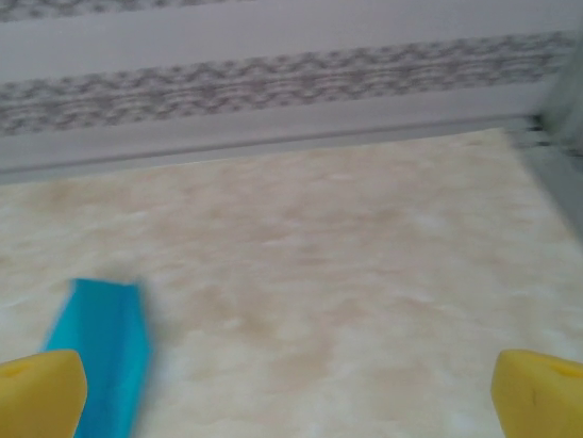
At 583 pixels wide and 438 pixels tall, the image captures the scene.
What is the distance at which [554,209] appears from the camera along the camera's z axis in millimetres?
463

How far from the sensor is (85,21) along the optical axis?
16.09 inches

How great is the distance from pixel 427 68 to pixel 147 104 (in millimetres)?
341

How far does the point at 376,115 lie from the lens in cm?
55.3

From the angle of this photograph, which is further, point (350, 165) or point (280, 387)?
point (350, 165)

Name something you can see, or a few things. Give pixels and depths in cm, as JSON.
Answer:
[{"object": "plane", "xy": [104, 368], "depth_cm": 33.4}]

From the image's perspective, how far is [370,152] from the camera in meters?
0.518

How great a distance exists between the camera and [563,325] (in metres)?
0.380

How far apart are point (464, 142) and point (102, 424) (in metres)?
0.491

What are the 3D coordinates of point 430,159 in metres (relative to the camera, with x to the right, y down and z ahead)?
(0.170, -0.073, 0.511)

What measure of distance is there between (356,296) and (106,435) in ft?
0.769

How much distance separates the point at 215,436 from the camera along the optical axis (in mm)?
322

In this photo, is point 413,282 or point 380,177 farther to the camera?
point 380,177

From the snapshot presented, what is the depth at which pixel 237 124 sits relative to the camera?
20.91 inches

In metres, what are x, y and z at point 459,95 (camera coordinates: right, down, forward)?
(0.220, -0.162, 0.546)

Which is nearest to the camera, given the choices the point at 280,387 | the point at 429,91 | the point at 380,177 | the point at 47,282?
the point at 280,387

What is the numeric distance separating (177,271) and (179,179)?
0.406ft

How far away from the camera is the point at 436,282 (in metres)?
0.406
